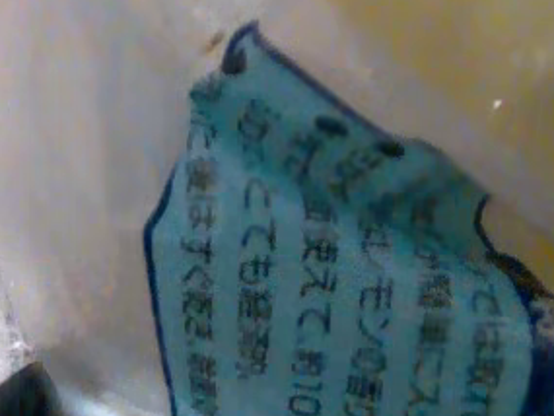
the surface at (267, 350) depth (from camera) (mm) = 76
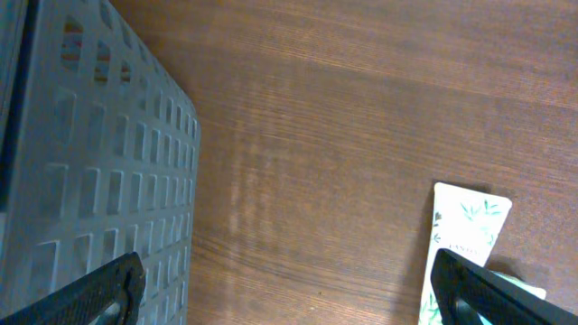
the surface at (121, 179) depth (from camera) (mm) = 189
